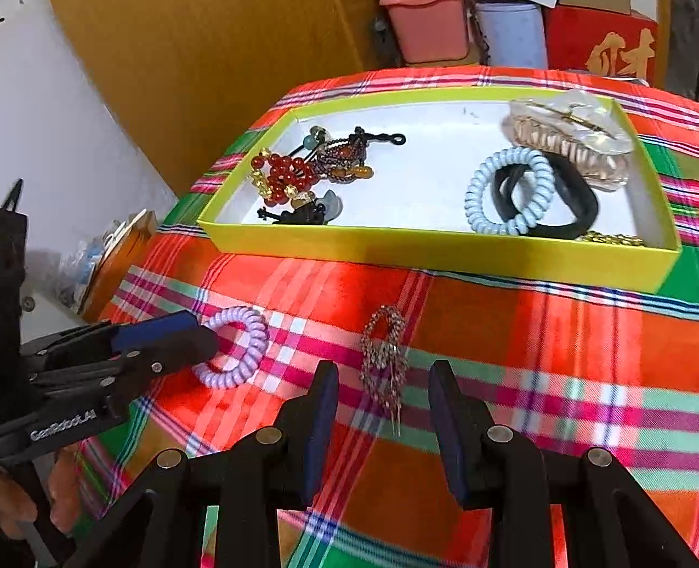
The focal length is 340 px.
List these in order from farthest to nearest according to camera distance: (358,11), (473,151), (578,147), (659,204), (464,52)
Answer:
(464,52) > (358,11) > (473,151) > (578,147) > (659,204)

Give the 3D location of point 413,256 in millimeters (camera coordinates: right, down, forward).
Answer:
(32, -13, 165)

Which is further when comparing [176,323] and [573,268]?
[176,323]

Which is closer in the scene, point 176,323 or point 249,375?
point 249,375

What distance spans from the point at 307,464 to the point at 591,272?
14.0 centimetres

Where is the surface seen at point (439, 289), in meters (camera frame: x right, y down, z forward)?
(0.044, 0.003, 0.162)

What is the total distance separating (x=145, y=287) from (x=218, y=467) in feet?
0.771

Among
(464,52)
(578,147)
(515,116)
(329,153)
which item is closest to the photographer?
(578,147)

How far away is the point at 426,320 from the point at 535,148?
137 millimetres

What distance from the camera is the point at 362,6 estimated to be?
58.9cm

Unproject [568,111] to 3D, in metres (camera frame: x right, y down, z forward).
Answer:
(0.134, -0.110, 0.158)

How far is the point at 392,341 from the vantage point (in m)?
0.148

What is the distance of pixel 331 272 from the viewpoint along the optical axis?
191 millimetres

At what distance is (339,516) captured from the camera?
115 millimetres

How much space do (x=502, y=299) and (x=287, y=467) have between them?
121 millimetres

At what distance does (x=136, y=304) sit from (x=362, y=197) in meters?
0.208

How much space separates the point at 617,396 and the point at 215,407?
7.72 inches

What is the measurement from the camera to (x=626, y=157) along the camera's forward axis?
0.486ft

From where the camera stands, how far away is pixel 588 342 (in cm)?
11.9

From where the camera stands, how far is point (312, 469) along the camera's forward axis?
75 millimetres

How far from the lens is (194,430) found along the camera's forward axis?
0.161 metres

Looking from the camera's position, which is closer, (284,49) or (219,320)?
(219,320)

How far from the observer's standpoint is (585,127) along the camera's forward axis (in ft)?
0.479
